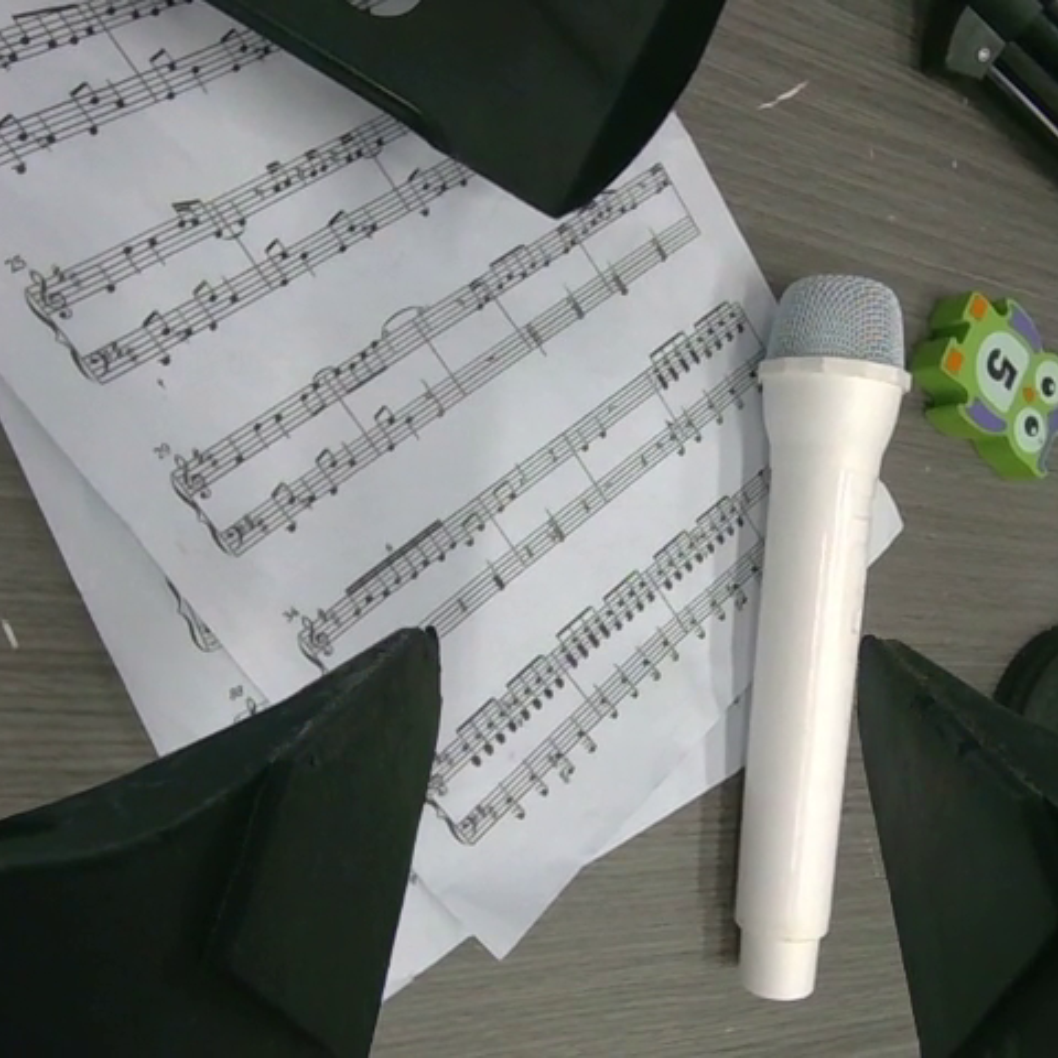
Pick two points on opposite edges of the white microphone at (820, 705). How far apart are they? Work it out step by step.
Physical size ≈ 22.9 cm
Edge pixels: (808, 994), (838, 276)
Apparent size = √((838 - 808)² + (994 - 276)²) = 719 px
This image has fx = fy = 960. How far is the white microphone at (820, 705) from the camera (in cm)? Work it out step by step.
Depth = focal length × physical size / apparent size = 960 × 22.9 / 719 = 30.6 cm
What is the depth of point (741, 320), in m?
0.32
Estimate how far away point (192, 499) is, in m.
0.24
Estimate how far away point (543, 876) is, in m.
0.28
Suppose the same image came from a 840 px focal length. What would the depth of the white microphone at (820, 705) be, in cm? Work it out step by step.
Depth = focal length × physical size / apparent size = 840 × 22.9 / 719 = 26.8 cm
